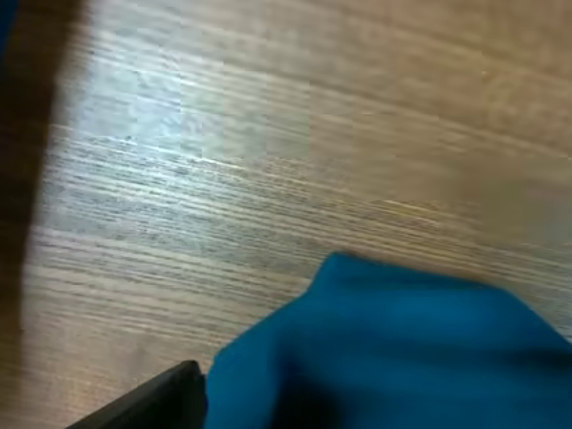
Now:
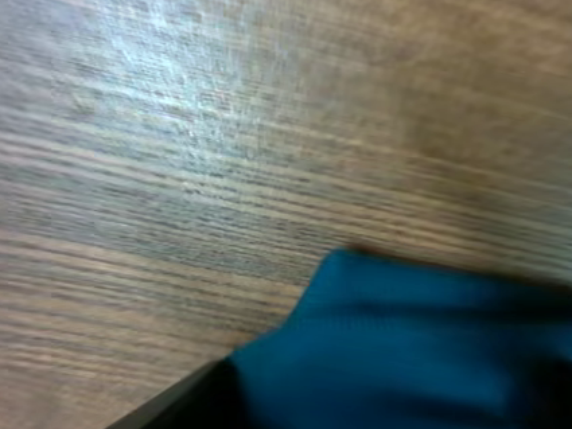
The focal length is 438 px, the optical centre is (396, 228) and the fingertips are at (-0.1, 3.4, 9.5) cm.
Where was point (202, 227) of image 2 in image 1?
[250, 242]
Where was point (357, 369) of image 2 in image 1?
[344, 330]
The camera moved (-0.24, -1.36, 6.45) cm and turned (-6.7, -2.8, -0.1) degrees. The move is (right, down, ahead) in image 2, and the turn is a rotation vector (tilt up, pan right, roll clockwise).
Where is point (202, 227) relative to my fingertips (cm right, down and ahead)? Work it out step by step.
Same point in image 1: (250, 242)
Lens distortion: small
Without the rotation = (250, 242) rotated by (6.7, 2.8, 0.1) degrees = (273, 191)
Parallax in x = 273 - 202 = 71 px
Pixels from centre = 273 - 396 = -123 px
Depth = (focal length * move right - pixels from centre * move ahead) / parallax = (438 * (-0.24) - (-123) * 6.45) / 71 = (-105.12 - (-793.35)) / 71 = 688.23 / 71 = 9.7 cm
Right of the camera = (x - centre x) * depth / focal length = (202 - 396) * 9.7 / 438 = -4.3 cm
Down from the camera = (y - centre y) * depth / focal length = (227 - 228) * 9.7 / 438 = 0.0 cm
Offset = (right, down, depth) - fingertips = (-4.3, 0.0, 9.7) - (-0.1, 3.4, 9.5) = (-4.2, -3.4, 0.2) cm
Would closing now pinch that exact spot? no
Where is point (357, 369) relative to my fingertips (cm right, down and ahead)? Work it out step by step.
Same point in image 1: (344, 330)
Lens distortion: small
Without the rotation = (344, 330) rotated by (6.7, 2.8, 0.1) degrees = (366, 277)
Parallax in y = 277 - 369 = -92 px
Pixels from centre = 277 - 228 = 49 px
Depth = (focal length * move down - pixels from centre * move ahead) / parallax = (438 * (-1.36) - 49 * 6.45) / (-92) = (-595.68 - 316.05) / (-92) = -911.73 / (-92) = 9.9 cm
Right of the camera = (x - centre x) * depth / focal length = (357 - 396) * 9.9 / 438 = -0.9 cm
Down from the camera = (y - centre y) * depth / focal length = (369 - 228) * 9.9 / 438 = 3.2 cm
Offset = (right, down, depth) - fingertips = (-0.9, 3.2, 9.9) - (-0.1, 3.4, 9.5) = (-0.8, -0.2, 0.4) cm
Would closing now pinch that exact spot? yes
